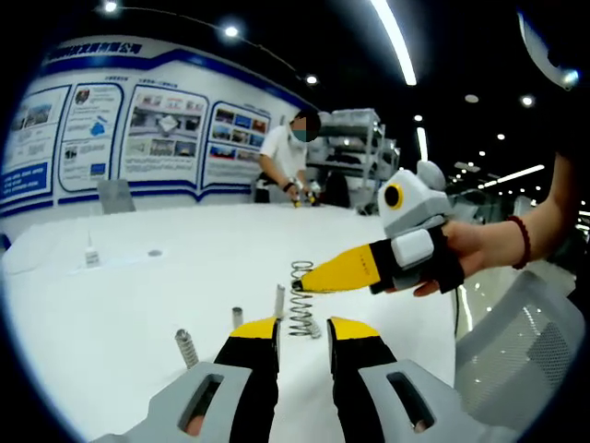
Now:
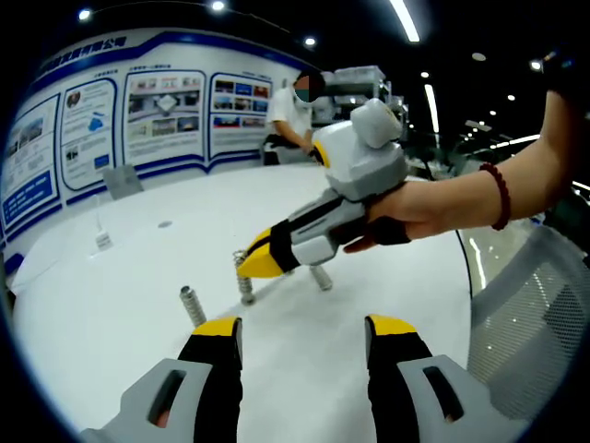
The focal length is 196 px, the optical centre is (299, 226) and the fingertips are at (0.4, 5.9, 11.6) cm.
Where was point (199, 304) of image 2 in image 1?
[193, 347]
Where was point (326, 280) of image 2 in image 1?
[315, 330]
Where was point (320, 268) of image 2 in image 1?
[309, 317]
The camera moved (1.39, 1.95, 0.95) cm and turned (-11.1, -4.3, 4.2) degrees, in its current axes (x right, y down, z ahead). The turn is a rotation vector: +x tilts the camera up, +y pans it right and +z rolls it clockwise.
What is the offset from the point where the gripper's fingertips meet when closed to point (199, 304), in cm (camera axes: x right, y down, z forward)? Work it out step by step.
In image 1: (193, 347)
Lens distortion: too large to triangulate
Depth by eye ≈ 16.1 cm
Right of the camera ≈ -9.7 cm
Down from the camera ≈ 7.5 cm
From the fingertips = (right, down, depth) - fingertips = (-9.7, 7.5, 16.1) - (0.4, 5.9, 11.6) = (-10.1, 1.6, 4.5) cm
Between the fingers? no
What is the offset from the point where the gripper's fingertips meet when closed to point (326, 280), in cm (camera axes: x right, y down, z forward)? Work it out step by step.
In image 1: (315, 330)
Lens distortion: small
Without the rotation = (315, 330) rotated by (11.1, 4.3, -4.2) degrees = (334, 284)
Disparity in x = 334 - 326 = 8 px, too small to triangulate
Depth by eye ≈ 24.5 cm
Right of the camera ≈ 3.5 cm
Down from the camera ≈ 7.1 cm
From the fingertips = (right, down, depth) - fingertips = (3.5, 7.1, 24.5) - (0.4, 5.9, 11.6) = (3.1, 1.2, 12.9) cm
Between the fingers? no
